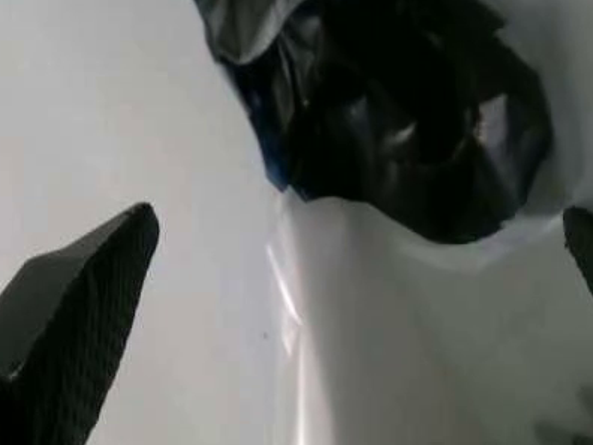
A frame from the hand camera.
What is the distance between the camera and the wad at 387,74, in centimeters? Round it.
12 centimeters

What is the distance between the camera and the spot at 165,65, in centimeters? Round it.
21 centimeters

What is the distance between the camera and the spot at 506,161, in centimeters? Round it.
11 centimeters

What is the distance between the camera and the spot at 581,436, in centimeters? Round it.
14 centimeters

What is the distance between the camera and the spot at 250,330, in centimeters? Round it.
24 centimeters

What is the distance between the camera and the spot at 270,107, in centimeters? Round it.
14 centimeters

